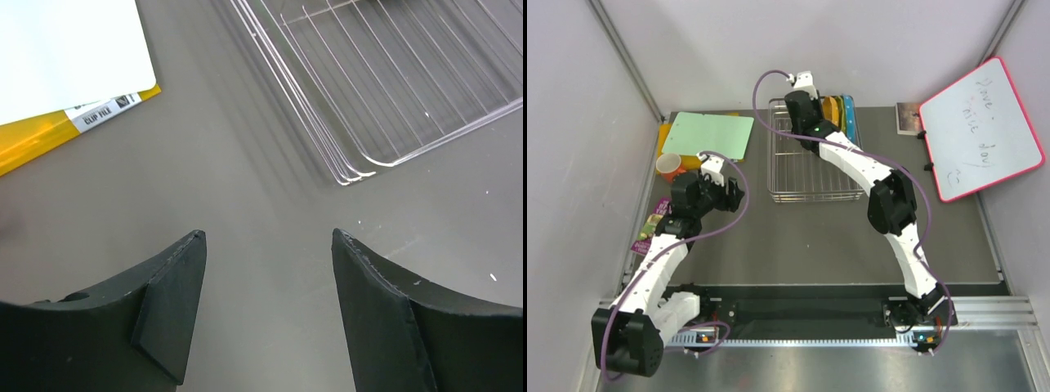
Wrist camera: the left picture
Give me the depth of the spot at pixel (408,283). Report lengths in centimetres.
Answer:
8.4
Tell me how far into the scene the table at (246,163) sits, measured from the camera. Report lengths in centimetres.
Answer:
33.2
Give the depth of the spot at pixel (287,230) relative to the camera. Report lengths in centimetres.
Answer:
31.5
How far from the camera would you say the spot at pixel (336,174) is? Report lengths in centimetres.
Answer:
33.5
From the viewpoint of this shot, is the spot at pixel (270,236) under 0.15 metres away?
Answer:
no
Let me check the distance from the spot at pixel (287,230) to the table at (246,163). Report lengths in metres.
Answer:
0.081
